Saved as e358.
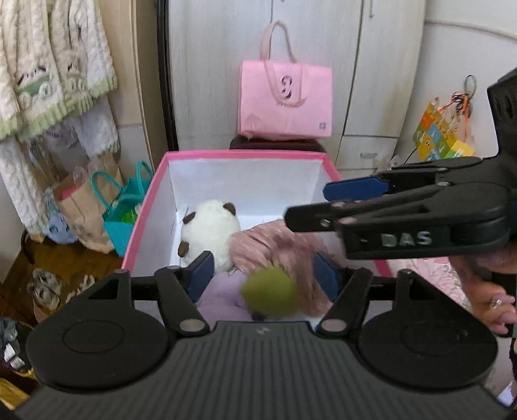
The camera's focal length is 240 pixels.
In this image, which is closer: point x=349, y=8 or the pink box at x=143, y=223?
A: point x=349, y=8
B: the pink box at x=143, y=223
B

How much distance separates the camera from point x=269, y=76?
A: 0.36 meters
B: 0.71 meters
B

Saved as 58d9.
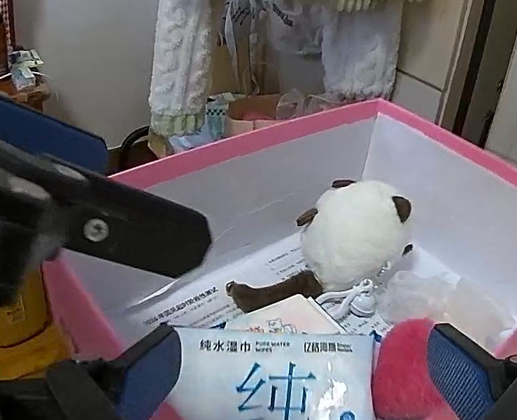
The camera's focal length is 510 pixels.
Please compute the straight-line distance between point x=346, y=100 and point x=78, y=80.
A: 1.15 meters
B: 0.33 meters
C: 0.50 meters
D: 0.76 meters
D

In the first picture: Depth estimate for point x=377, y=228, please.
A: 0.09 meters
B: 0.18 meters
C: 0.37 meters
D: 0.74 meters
A

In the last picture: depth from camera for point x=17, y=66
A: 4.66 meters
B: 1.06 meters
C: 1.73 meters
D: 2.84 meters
B

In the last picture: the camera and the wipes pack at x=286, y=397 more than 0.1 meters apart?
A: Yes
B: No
A

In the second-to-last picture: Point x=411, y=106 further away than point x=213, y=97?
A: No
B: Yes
B

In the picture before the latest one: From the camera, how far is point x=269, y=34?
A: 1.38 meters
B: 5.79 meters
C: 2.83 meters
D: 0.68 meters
D

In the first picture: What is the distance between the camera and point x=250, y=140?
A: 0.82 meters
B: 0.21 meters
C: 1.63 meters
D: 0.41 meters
A

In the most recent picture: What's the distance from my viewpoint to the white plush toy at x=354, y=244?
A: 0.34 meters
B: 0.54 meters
A

